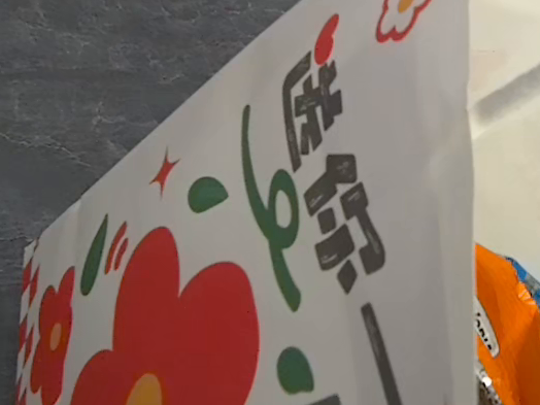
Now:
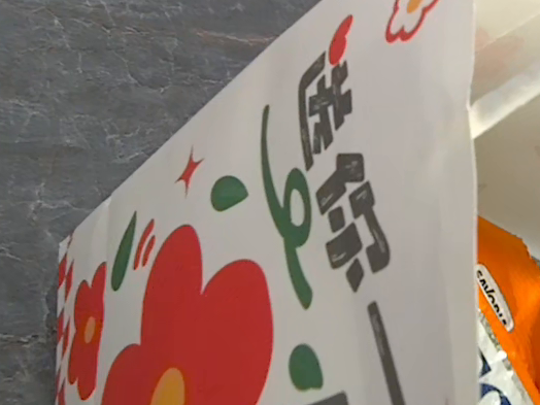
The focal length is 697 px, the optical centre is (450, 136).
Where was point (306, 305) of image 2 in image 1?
moved
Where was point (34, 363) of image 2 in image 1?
hidden
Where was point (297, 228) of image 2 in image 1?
moved
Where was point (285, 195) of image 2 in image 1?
moved
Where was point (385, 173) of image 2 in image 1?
moved
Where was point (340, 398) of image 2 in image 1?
moved
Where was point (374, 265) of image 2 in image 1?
moved
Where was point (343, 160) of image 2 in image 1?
moved
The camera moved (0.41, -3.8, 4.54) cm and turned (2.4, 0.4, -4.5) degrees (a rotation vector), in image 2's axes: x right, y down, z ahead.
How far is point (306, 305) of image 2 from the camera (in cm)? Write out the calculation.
Match in image 1: it moved, so can't triangulate
Depth by eye ≈ 13.6 cm
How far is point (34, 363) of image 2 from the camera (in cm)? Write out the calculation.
Match in image 1: hidden, so can't triangulate
Depth by eye ≈ 30.3 cm
